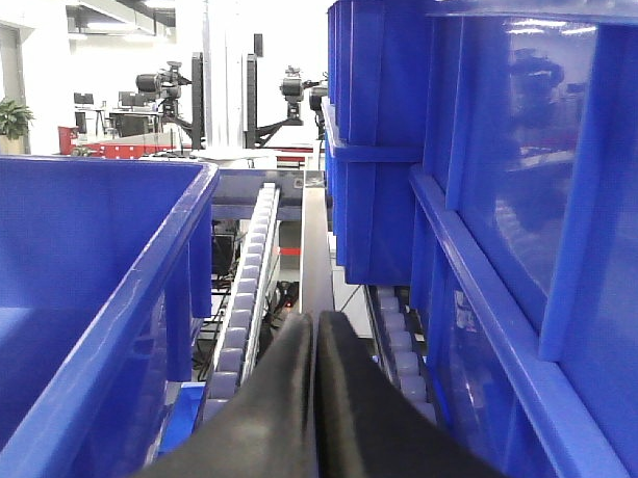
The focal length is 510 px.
Q1. Give me the range from the camera to the steel rail at (x=313, y=247).
[A] 31cm
[B] 68cm
A1. [B]

Q2. What distance is the surface at (x=611, y=111) from the camera at?
[A] 19cm
[B] 10cm
A2. [A]

Q3. need distance the steel rail at (x=313, y=247) to the surface at (x=152, y=384)
[A] 34cm
[B] 21cm
A3. [A]

Q4. Camera distance of the surface at (x=203, y=49)?
[A] 115cm
[B] 217cm
[C] 767cm
[D] 407cm
A4. [B]

Q5. distance from camera to the surface at (x=198, y=465)?
[A] 6cm
[B] 4cm
[C] 11cm
A5. [A]

Q6. Which of the surface at (x=152, y=384) and the surface at (x=561, y=285) is at the greater distance from the camera?
[A] the surface at (x=152, y=384)
[B] the surface at (x=561, y=285)
A6. [A]

Q7. Work out how far the surface at (x=623, y=197) is from the camera's viewpoint.
[A] 10cm
[B] 19cm
A7. [B]

